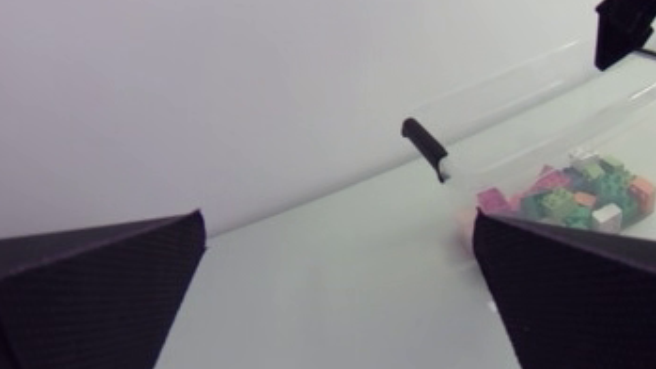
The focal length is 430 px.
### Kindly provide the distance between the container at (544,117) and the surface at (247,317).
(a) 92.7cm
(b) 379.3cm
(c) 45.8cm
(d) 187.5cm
c

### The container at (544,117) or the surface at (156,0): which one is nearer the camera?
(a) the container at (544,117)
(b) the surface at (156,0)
a

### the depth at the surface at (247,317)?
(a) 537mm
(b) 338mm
a

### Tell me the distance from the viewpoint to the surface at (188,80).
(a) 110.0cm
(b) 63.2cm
b

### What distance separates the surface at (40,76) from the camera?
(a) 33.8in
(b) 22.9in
b

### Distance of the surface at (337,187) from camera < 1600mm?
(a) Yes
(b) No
a

